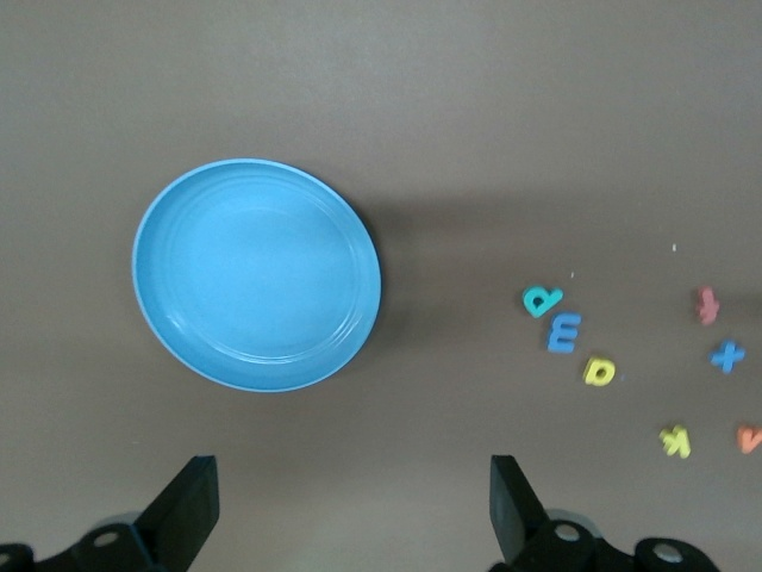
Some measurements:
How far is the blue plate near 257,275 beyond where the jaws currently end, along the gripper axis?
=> 23.0 cm.
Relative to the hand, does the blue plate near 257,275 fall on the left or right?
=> Left!
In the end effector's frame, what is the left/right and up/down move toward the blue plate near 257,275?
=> 9.7 cm left / 5.5 cm up.
